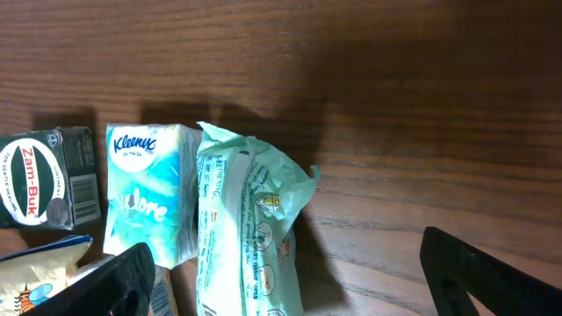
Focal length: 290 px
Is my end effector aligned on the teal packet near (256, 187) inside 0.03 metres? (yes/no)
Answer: yes
